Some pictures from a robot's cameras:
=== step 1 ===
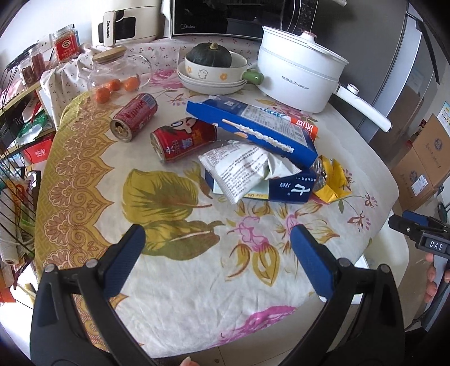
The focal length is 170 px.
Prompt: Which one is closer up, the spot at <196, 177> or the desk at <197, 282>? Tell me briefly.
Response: The desk at <197, 282>.

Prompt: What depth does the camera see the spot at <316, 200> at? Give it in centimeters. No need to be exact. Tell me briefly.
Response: 23 cm, roughly.

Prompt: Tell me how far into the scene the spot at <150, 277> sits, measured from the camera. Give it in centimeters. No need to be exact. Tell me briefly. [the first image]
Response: 15 cm, roughly.

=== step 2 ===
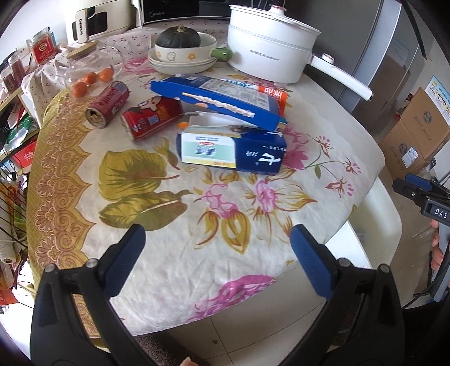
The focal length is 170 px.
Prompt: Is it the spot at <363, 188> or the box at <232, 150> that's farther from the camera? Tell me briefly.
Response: The farther one is the spot at <363, 188>.

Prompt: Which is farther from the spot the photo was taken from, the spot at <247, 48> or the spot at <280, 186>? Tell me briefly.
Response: That's the spot at <247, 48>.

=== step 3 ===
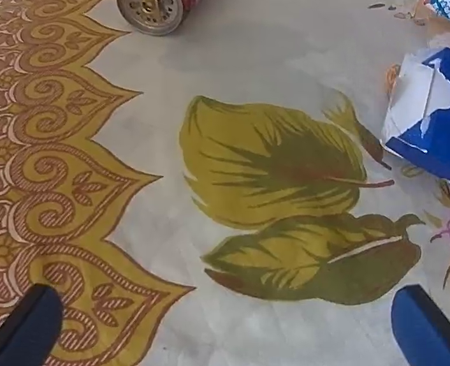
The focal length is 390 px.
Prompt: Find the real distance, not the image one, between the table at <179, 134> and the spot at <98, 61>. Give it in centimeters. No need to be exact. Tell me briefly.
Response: Around 8 cm.

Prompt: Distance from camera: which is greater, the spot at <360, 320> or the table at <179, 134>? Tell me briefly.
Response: Probably the table at <179, 134>.

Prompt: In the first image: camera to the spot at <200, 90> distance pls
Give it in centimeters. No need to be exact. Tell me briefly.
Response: Close to 35 cm.

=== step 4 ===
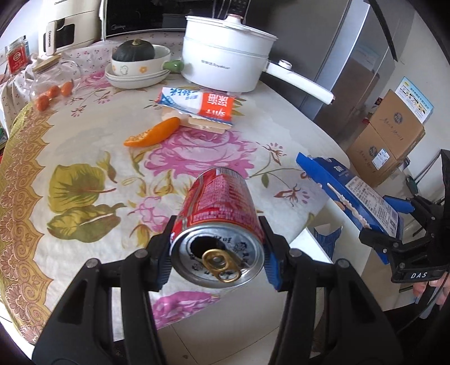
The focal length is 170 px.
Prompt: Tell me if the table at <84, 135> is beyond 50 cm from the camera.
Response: No

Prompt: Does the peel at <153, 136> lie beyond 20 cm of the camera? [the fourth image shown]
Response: Yes

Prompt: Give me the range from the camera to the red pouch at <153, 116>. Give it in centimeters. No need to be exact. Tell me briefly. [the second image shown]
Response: The red pouch at <153, 116> sits about 22 cm away.

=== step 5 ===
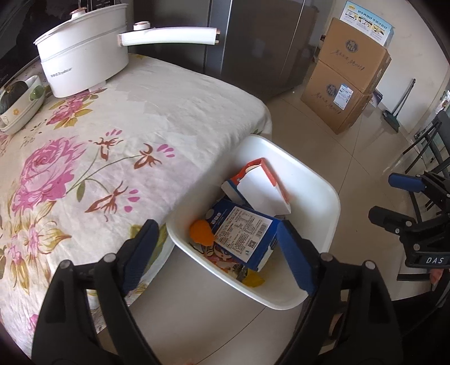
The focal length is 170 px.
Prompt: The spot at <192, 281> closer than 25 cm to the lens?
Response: No

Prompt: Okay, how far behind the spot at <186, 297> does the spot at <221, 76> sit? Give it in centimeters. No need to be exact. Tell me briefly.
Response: Roughly 7 cm farther from the camera.

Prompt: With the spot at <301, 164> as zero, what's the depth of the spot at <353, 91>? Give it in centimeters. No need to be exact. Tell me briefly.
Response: Depth difference is 31 cm.

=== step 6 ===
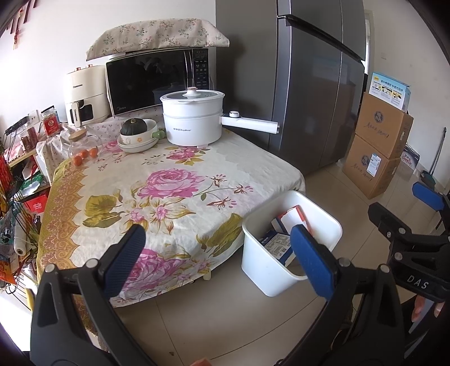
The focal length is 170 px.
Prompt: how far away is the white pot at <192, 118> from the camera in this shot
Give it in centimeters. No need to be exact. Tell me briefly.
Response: About 53 cm.

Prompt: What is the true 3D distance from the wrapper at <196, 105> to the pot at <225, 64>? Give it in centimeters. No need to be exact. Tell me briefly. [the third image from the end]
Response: 14 cm

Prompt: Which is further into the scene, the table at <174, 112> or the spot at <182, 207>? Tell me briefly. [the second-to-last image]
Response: The more distant is the table at <174, 112>.

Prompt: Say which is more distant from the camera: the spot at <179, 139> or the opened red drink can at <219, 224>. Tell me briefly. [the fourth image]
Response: I think the spot at <179, 139>.

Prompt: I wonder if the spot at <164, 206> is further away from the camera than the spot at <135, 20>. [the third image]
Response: No

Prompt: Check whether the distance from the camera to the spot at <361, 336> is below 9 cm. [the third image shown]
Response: No

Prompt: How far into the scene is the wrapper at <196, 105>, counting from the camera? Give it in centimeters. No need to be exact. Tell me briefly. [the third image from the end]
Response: 27 cm.

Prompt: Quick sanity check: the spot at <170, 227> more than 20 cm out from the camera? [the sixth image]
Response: Yes

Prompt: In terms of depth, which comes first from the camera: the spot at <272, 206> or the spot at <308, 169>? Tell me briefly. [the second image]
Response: the spot at <272, 206>

